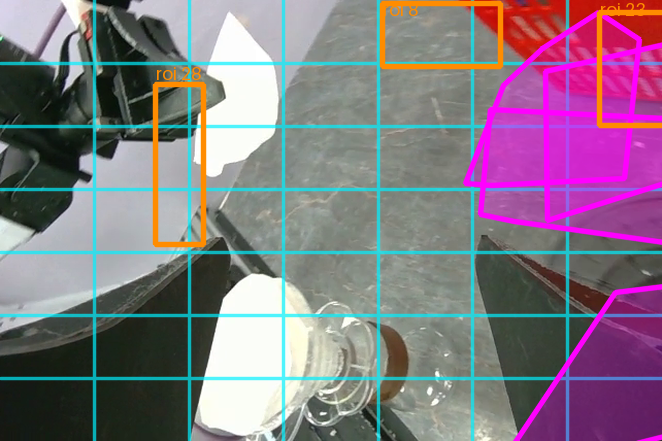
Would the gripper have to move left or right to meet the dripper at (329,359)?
left
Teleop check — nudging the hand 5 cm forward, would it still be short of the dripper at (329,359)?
No.
